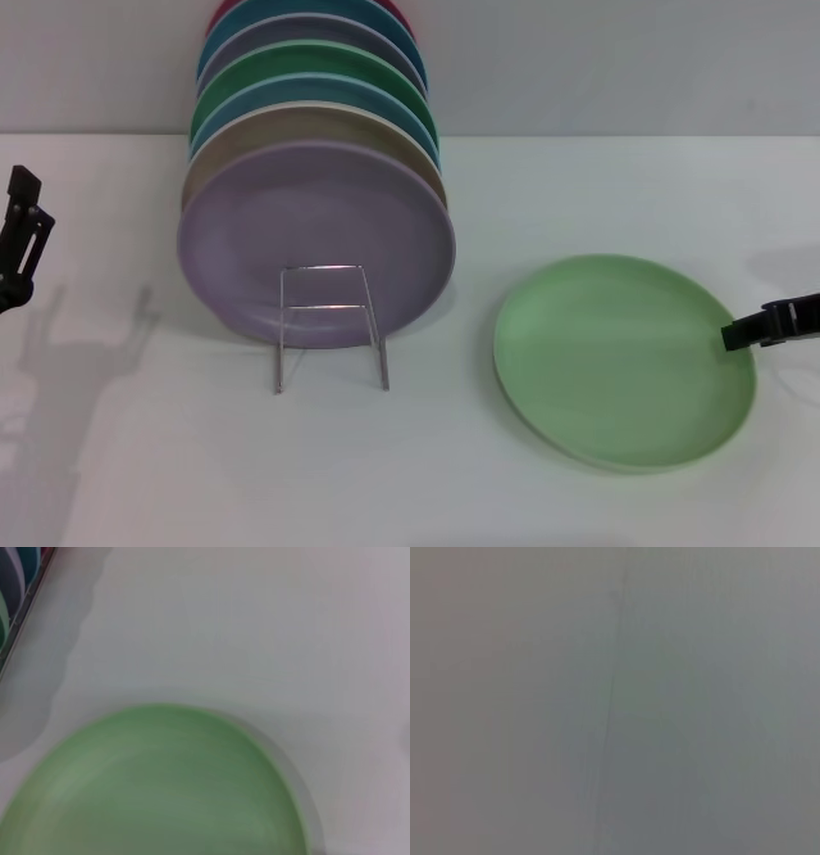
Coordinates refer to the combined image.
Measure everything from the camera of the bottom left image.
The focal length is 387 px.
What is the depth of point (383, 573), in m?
0.291
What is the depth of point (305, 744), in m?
0.247
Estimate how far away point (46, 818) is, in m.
0.269
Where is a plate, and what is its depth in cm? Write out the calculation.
Pixel: (154, 785)
Edge pixels: (28, 779), (283, 779)
Apparent span = 283 - 28 = 255 px
Actual span: about 17.7 cm
Depth = focal length * actual span / apparent span = 387 * 17.7 / 255 = 26.9 cm
